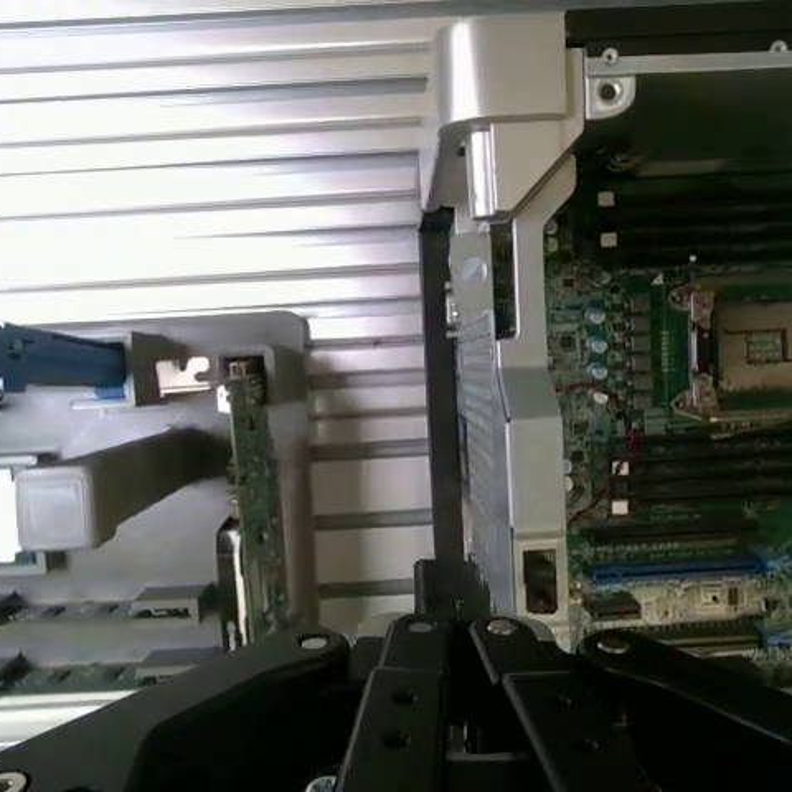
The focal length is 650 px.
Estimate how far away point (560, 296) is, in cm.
34.1
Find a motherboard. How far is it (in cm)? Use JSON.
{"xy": [736, 314], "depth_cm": 34.0}
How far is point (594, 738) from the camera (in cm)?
7.6
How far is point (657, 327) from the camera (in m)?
0.341
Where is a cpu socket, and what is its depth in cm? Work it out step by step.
Position in the image: (766, 362)
Opposite edges: (758, 278), (764, 420)
Apparent span = sqrt((764 - 758)^2 + (420 - 278)^2) = 142 px
Physical span: about 7.5 cm
Distance = focal length * physical span / apparent span = 650 * 7.5 / 142 = 34.3 cm
